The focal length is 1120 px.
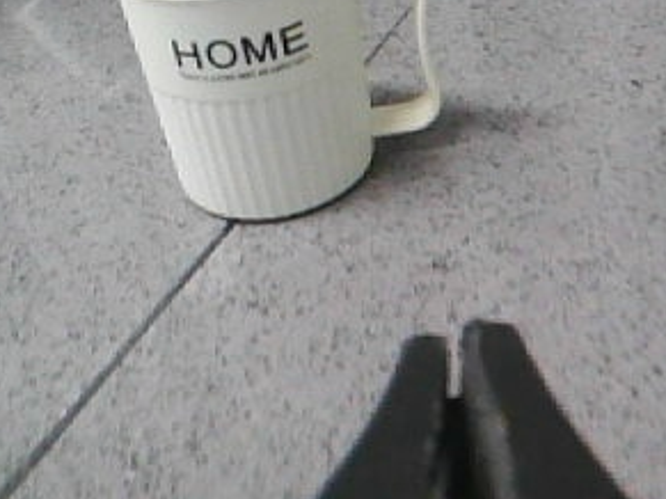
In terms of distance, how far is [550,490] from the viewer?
0.08 m

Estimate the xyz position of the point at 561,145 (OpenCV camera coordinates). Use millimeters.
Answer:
(87, -39, 425)

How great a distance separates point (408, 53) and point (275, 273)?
0.15 m

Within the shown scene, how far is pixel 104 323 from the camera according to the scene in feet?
1.28

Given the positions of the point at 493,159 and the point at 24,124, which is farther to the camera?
the point at 24,124

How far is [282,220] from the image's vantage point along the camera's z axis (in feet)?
1.37

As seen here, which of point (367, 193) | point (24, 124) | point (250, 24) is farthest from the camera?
point (24, 124)

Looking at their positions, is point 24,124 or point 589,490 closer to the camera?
point 589,490

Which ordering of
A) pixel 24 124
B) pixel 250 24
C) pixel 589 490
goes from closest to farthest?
pixel 589 490 < pixel 250 24 < pixel 24 124

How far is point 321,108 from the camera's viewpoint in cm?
39.1

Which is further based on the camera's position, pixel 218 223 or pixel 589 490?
pixel 218 223

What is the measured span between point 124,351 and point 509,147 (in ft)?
0.52

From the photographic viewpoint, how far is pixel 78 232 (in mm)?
433

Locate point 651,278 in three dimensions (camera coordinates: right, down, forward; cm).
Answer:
(10.3, 1.0, 36.0)

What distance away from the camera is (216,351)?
1.215 feet

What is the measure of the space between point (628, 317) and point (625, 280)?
0.056 ft

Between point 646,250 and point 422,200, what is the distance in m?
0.09

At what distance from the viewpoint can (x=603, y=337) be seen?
0.34 metres

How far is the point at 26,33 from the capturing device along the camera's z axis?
577 mm

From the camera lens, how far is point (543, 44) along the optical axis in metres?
0.49

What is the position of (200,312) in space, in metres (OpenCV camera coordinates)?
(-0.043, 0.020, 0.387)

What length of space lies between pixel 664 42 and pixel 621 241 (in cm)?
13.7

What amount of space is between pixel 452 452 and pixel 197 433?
10.27 inches
